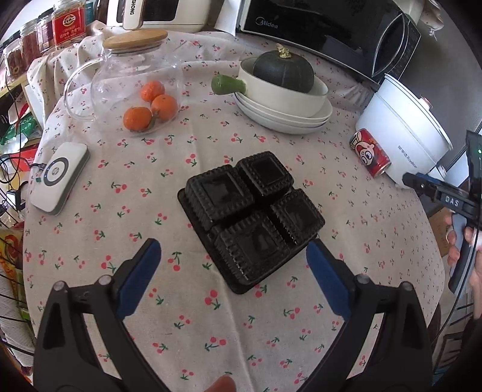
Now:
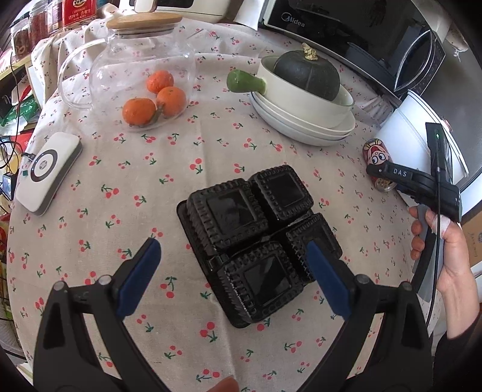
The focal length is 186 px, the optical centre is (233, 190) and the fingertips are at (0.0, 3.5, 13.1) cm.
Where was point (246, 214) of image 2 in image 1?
[234, 192]
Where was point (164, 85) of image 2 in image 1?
[157, 93]
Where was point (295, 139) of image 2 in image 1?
[277, 130]
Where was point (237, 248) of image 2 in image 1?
[230, 220]
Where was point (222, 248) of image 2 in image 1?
[217, 219]
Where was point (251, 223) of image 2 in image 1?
[239, 198]
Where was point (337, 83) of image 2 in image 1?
[311, 76]
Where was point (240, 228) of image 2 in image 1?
[230, 202]
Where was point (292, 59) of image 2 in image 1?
[267, 59]
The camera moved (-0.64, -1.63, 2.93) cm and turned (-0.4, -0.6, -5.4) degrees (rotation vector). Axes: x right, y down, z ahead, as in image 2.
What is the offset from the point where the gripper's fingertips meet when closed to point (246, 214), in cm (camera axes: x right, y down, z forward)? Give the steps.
In image 1: (234, 192)
Lens distortion: small
Corrected for the turn = (234, 192) rotated by (0.4, 0.6, 5.4) degrees = (236, 191)
Parallax in y = 191 - 214 = -23 px
Pixels from centre = 191 - 190 = 1 px
Depth = (focal length × move down - pixels from centre × move ahead) / parallax = (186 × (-1.63) - 1 × 2.93) / (-23) = (-303.18 - 2.93) / (-23) = -306.11 / (-23) = 13.3 cm
Right of the camera = (x - centre x) × depth / focal length = (246 - 233) × 13.3 / 186 = 0.9 cm
Down from the camera = (y - centre y) × depth / focal length = (214 - 190) × 13.3 / 186 = 1.7 cm
Offset = (right, down, depth) - fingertips = (0.9, 1.7, 13.3) - (0.0, 3.5, 13.1) = (0.9, -1.8, 0.2) cm
Between the fingers? maybe
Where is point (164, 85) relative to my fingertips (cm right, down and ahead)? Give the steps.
In image 1: (157, 93)
Lens distortion: too large to triangulate
Depth ≈ 20.7 cm
Right of the camera ≈ -9.1 cm
Down from the camera ≈ -14.0 cm
Offset = (right, down, depth) - fingertips = (-9.1, -14.0, 20.7) - (0.0, 3.5, 13.1) = (-9.1, -17.5, 7.6) cm
Between the fingers? no
